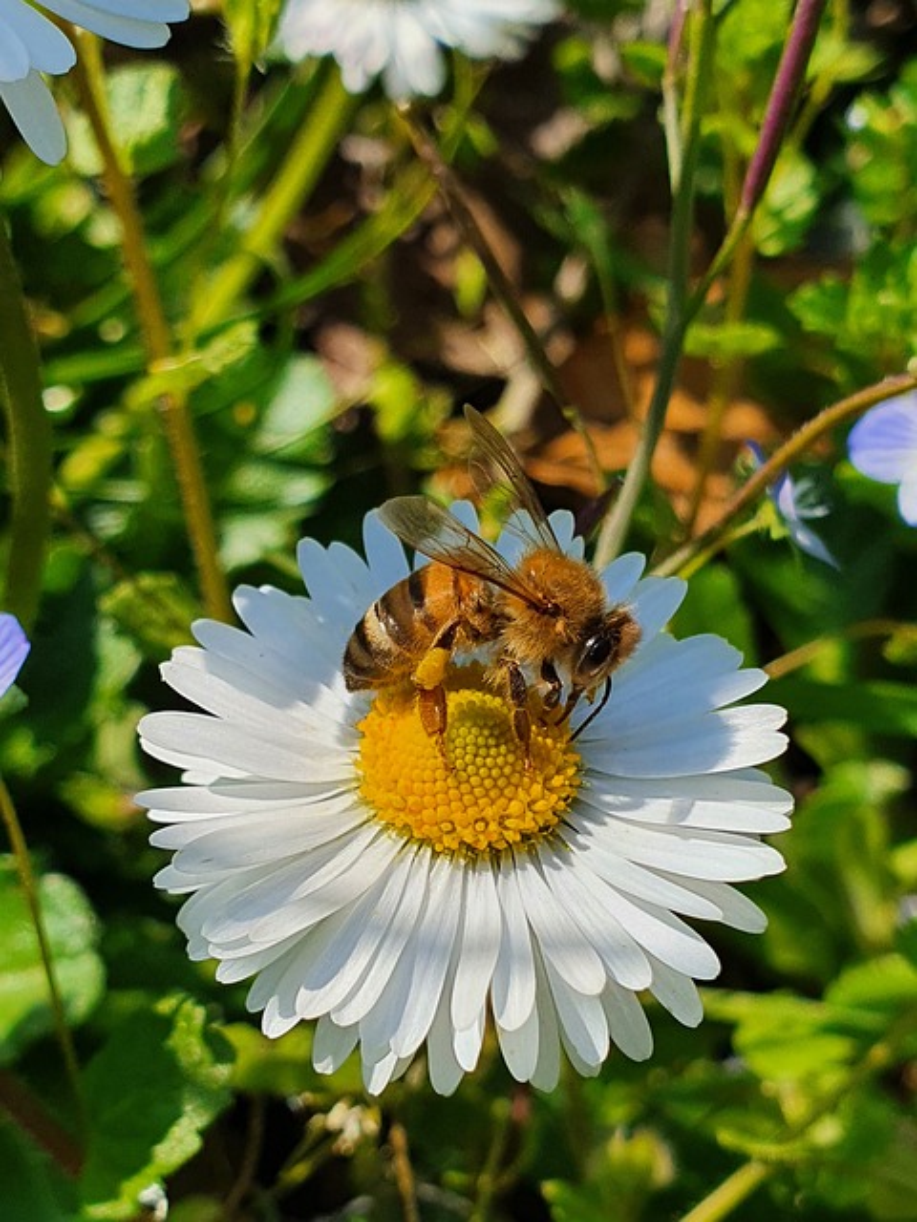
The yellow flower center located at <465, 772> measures 1.0 cm across.
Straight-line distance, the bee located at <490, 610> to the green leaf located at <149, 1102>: 2.9 cm.
